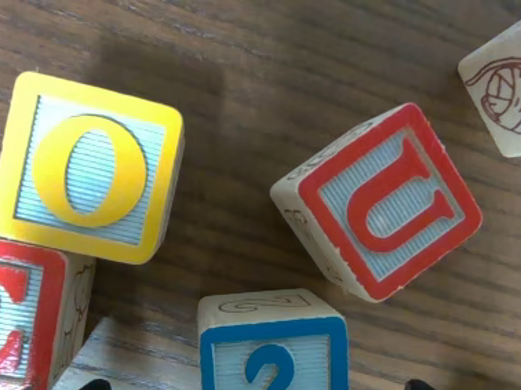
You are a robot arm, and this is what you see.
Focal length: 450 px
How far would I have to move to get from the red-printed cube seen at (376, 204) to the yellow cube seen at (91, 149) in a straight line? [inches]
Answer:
2.1 inches
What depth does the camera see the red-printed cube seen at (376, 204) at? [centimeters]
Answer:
8.7 centimeters
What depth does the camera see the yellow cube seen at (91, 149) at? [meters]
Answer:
0.079 meters
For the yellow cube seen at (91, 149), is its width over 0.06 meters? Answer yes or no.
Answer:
no
